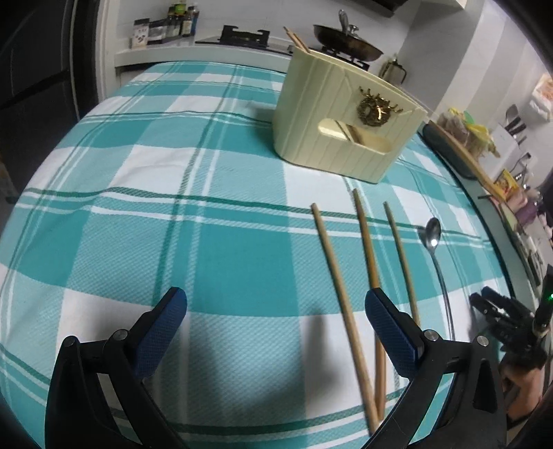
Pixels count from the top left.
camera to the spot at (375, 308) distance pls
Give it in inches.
3.7 in
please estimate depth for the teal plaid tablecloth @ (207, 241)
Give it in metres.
0.153 m
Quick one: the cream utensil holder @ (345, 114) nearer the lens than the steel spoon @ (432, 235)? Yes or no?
yes
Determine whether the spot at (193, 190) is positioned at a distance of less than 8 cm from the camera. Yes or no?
no
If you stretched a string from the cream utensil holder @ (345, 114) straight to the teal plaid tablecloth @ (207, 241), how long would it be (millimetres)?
175 mm
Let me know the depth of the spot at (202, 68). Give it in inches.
16.0 in
